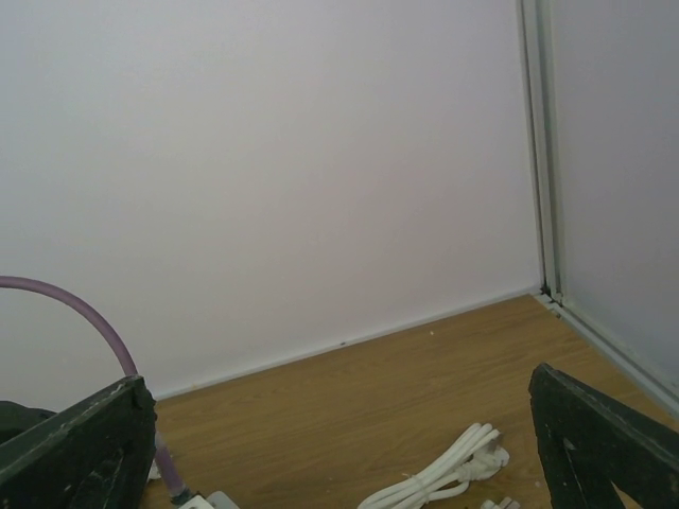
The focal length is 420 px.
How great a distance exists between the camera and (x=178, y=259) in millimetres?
622

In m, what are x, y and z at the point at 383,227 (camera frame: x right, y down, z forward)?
(0.065, -0.044, 0.641)

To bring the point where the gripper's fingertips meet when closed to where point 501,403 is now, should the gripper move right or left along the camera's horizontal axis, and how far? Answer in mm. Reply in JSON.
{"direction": "right", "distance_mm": 191}

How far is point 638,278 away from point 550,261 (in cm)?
17.5

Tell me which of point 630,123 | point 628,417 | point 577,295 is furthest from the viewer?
point 577,295

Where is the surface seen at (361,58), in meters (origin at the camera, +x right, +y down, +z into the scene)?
(0.026, -0.261, 0.545)

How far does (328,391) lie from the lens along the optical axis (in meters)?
0.592

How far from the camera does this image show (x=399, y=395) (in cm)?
55.0

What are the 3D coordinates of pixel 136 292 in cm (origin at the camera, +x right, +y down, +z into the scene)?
(-31.5, 5.5, 63.5)

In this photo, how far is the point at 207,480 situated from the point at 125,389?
501mm

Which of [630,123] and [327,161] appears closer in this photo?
[630,123]

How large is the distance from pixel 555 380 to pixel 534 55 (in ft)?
1.951

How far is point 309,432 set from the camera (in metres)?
0.533

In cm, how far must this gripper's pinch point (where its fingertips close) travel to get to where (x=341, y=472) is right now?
42.7

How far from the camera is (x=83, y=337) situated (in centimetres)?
65.3

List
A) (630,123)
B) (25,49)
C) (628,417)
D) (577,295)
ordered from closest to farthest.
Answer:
(628,417), (630,123), (25,49), (577,295)

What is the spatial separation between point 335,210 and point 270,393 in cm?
29.2

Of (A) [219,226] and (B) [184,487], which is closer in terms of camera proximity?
(B) [184,487]

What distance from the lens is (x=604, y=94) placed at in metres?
0.473

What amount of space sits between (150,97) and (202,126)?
0.237 feet

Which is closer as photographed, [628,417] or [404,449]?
[628,417]

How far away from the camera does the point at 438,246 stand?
0.665 m

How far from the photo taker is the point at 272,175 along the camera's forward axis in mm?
591

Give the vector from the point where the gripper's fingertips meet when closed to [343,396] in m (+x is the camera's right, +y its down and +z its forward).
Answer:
(0.002, 0.162, 0.482)

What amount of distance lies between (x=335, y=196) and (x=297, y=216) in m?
0.064

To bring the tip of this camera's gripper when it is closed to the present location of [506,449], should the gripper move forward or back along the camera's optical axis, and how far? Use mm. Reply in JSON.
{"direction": "forward", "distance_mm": 341}

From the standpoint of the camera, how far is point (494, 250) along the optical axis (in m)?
0.680
